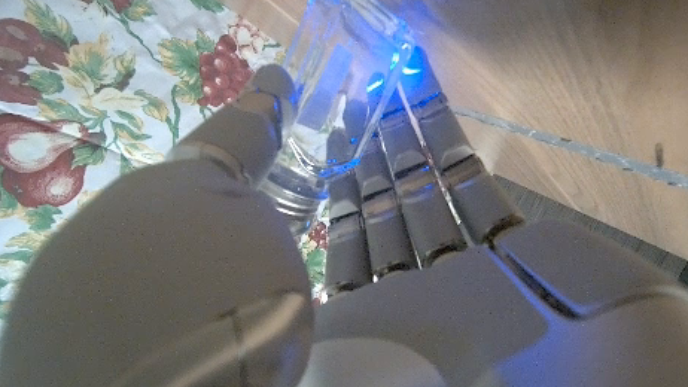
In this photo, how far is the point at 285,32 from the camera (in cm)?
35.9

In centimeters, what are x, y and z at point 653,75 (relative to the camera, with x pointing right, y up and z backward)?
(9.5, 3.4, -9.2)

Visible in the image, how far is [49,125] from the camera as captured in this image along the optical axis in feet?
1.219

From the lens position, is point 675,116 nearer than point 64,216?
Yes

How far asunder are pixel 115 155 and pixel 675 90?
47.3 cm

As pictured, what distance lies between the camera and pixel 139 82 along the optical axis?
0.395 meters

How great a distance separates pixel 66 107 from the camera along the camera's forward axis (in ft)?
1.223

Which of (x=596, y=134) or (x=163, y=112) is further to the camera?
(x=163, y=112)

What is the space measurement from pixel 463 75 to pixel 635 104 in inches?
3.38

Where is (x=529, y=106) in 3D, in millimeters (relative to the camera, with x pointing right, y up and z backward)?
(99, 43, -167)

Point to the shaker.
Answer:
[323,79]

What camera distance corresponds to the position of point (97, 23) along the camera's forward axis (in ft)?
1.195

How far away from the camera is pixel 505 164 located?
0.335m

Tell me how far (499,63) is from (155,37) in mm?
383

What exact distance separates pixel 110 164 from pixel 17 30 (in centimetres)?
13.0

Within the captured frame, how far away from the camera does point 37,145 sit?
0.371 metres

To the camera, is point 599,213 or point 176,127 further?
point 176,127

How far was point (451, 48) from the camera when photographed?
6.20 inches
